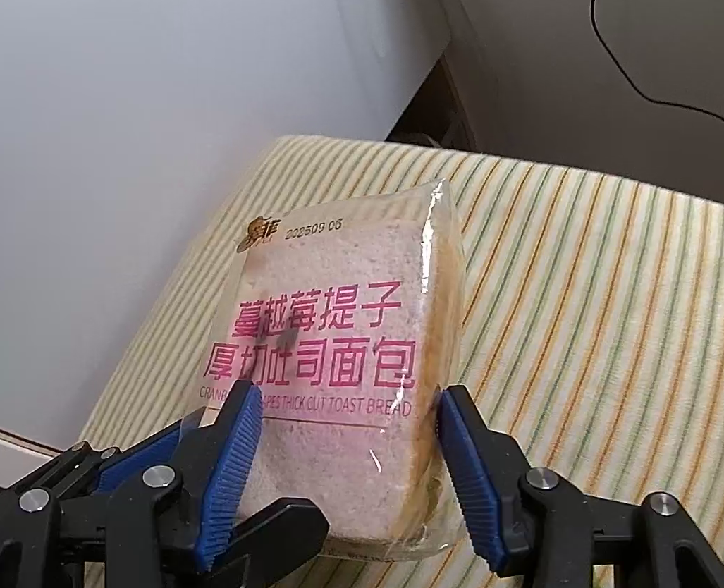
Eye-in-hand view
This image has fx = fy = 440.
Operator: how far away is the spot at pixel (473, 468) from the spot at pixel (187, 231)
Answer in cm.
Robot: 25.9
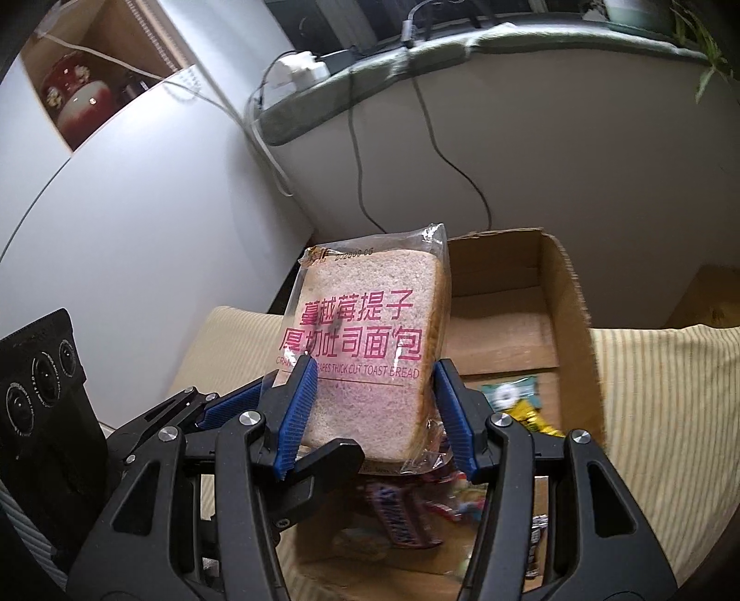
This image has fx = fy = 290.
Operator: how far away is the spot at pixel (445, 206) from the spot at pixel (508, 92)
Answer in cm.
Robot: 24.4
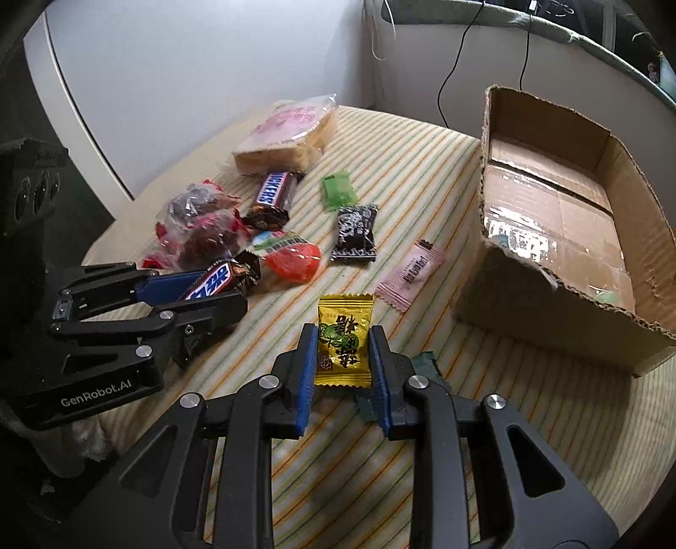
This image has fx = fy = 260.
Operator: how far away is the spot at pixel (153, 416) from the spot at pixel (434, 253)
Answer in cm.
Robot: 21.1
